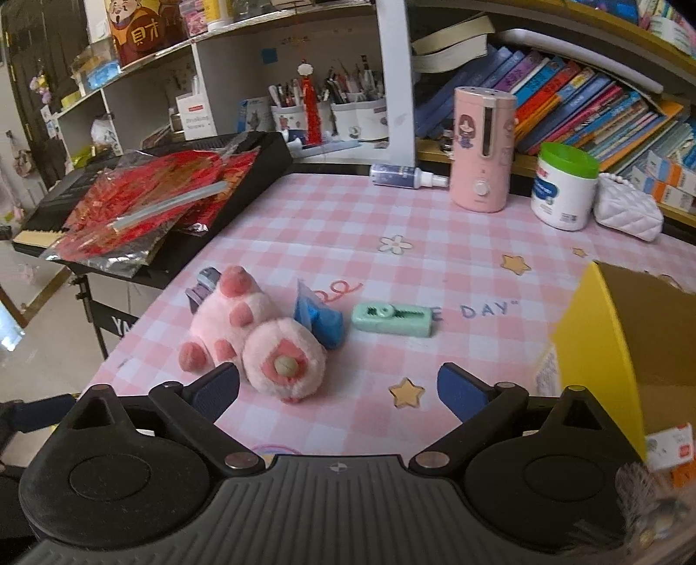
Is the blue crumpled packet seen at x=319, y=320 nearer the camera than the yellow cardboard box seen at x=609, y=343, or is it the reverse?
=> The yellow cardboard box.
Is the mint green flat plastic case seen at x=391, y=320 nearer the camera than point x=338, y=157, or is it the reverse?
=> The mint green flat plastic case seen at x=391, y=320.
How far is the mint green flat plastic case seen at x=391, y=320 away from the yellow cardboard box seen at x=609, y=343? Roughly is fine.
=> 18 cm.
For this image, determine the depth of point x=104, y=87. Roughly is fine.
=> 62 cm.
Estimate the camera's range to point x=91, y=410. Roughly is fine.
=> 7 cm.
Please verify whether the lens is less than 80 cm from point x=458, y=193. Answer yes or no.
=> Yes.
